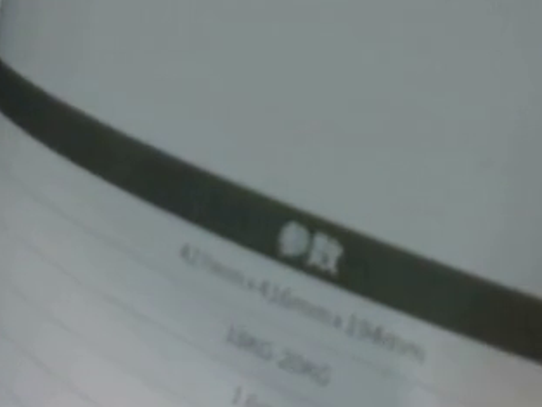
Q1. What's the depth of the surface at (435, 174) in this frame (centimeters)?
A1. 15

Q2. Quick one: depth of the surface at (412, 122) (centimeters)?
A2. 15

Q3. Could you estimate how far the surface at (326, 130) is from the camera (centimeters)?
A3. 16

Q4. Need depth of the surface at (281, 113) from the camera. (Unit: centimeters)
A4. 17

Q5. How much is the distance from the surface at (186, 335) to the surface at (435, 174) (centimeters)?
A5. 5

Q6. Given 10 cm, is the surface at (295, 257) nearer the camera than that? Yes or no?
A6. No

